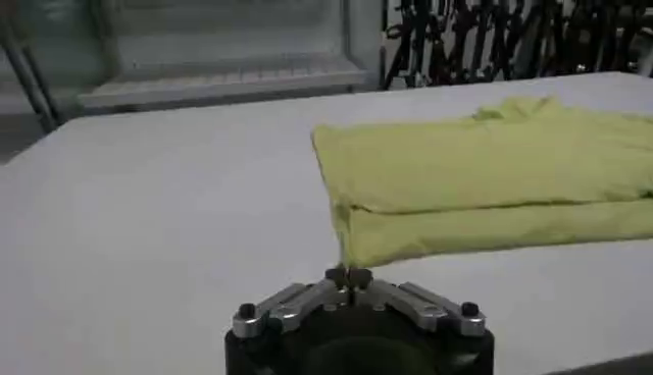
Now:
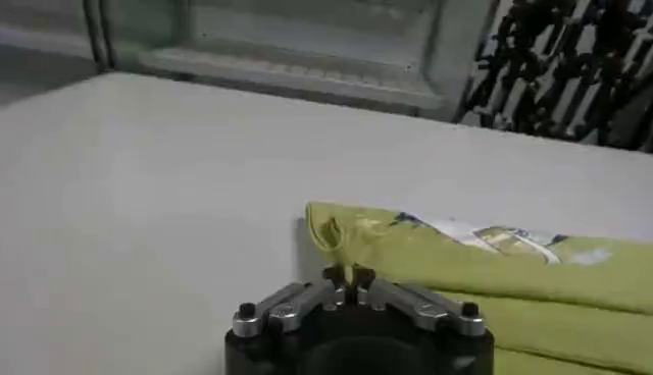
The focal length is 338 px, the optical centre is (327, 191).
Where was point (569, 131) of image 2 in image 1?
[481, 74]
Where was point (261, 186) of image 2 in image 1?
[232, 173]
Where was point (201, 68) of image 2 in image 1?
[142, 97]
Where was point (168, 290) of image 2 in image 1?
[191, 245]
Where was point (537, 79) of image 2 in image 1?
[441, 37]
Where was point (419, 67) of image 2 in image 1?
[341, 49]
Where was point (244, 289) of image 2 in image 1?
[241, 233]
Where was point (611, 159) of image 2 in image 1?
[496, 90]
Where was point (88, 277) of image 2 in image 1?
[134, 252]
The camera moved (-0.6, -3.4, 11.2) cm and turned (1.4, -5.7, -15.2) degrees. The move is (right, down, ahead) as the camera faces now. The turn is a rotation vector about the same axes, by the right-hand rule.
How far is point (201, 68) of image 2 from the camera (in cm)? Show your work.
In image 1: (142, 97)
Lens distortion: small
Corrected for the turn = (142, 97) rotated by (-1.4, 5.7, 15.2) degrees = (212, 71)
Disparity in x = 212 - 201 = 11 px
Pixels from centre = 212 - 327 = -115 px
Depth = (focal length * move right - pixels from centre * move ahead) / disparity = (338 * (-0.6) - (-115) * 11.2) / 11 = (-202.8 - (-1288)) / 11 = 1085.2 / 11 = 98.7 cm
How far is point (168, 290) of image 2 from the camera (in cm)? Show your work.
In image 1: (191, 245)
Lens distortion: small
Corrected for the turn = (191, 245) rotated by (-1.4, 5.7, 15.2) degrees = (218, 219)
Disparity in y = 219 - 290 = -71 px
Pixels from centre = 219 - 191 = 28 px
Depth = (focal length * move down - pixels from centre * move ahead) / disparity = (338 * (-3.4) - 28 * 11.2) / (-71) = (-1149.2 - 313.6) / (-71) = -1462.8 / (-71) = 20.6 cm
